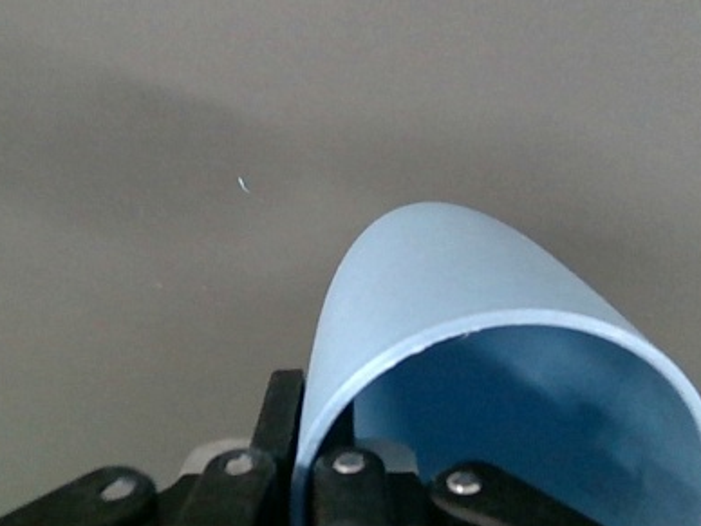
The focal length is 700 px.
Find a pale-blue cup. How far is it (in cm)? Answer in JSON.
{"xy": [497, 403], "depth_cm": 19.8}
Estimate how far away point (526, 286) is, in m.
0.13
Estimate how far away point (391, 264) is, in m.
0.16
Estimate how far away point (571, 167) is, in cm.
35.6
